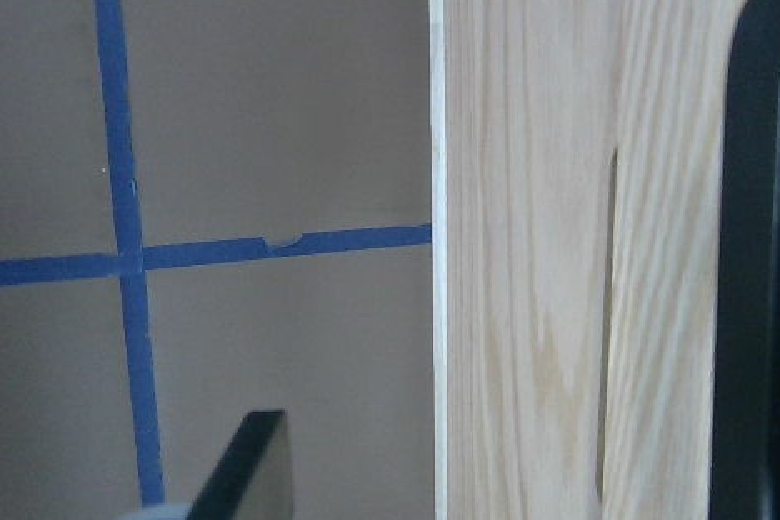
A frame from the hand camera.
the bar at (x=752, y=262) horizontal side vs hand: Right
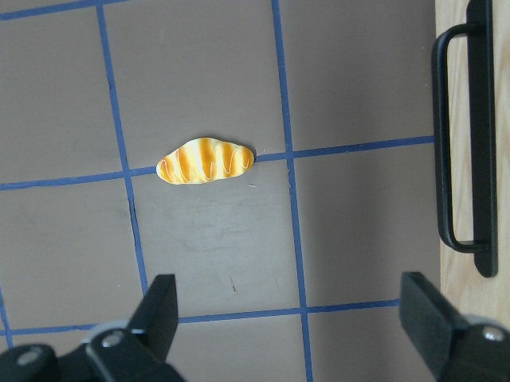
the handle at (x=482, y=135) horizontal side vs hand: Right
